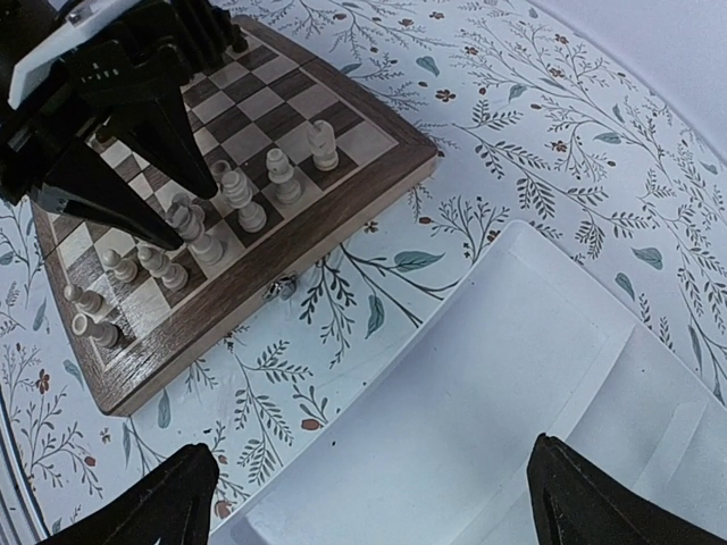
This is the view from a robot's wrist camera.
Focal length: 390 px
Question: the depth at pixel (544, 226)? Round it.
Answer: 26 centimetres

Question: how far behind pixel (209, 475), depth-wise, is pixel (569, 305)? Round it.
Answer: 14 centimetres

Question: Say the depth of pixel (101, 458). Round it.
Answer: 20 centimetres

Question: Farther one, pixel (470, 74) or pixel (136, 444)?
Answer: Pixel (470, 74)

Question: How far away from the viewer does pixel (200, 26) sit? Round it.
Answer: 8 centimetres

